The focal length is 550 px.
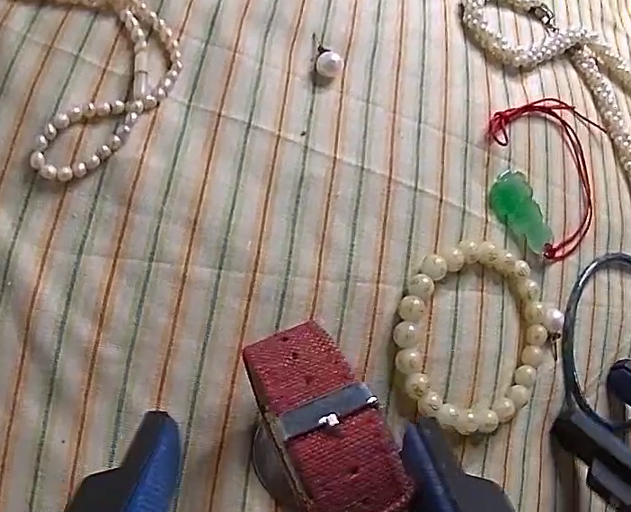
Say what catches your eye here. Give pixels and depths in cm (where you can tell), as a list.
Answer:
- red-strap watch (329,440): 9.9 cm
- thin pearl necklace (121,3)
- loose pearl (329,65): 17.4 cm

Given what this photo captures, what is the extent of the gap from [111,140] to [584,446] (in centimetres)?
17.9

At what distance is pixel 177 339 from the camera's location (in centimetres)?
14.0

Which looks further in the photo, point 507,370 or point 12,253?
point 507,370

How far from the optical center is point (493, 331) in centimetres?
17.4

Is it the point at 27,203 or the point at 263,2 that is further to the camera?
the point at 263,2

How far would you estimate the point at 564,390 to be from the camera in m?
0.18

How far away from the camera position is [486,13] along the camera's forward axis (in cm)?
21.3

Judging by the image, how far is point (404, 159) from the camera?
0.18m

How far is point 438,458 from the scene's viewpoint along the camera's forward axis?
0.10 m

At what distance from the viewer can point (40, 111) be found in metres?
0.14

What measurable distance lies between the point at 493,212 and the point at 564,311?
0.152 feet

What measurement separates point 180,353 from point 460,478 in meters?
0.08

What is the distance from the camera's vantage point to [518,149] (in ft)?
0.64

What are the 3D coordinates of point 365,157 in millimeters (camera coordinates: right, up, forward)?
(16, 31, 172)

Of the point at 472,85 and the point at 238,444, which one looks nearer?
the point at 238,444

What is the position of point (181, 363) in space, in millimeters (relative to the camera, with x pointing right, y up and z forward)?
(-35, -28, 139)

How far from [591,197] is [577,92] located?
52 millimetres
